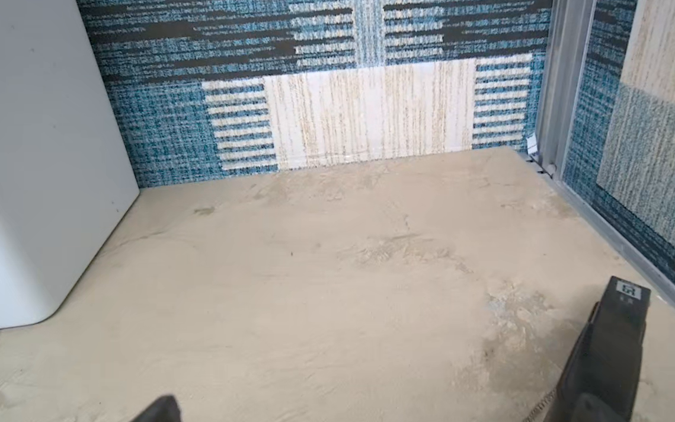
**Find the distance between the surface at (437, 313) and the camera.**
28.7 cm

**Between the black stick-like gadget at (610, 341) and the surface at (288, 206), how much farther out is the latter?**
25.0 cm

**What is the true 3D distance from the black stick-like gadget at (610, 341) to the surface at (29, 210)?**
37.8 cm

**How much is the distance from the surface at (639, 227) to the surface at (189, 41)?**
50.5 cm

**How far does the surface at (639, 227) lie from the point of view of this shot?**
37.1 cm

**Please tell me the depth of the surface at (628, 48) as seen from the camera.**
35.9 cm

